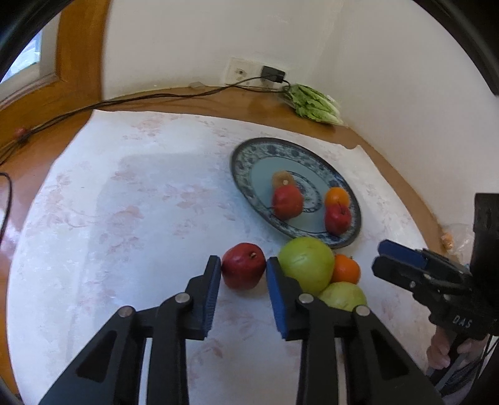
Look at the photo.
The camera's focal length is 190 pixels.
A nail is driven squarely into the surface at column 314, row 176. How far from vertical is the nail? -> 5°
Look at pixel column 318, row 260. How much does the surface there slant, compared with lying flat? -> 16°
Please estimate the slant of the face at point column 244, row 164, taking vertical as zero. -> 65°
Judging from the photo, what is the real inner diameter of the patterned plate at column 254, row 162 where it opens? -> 16 centimeters
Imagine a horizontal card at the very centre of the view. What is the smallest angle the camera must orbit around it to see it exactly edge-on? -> 44°
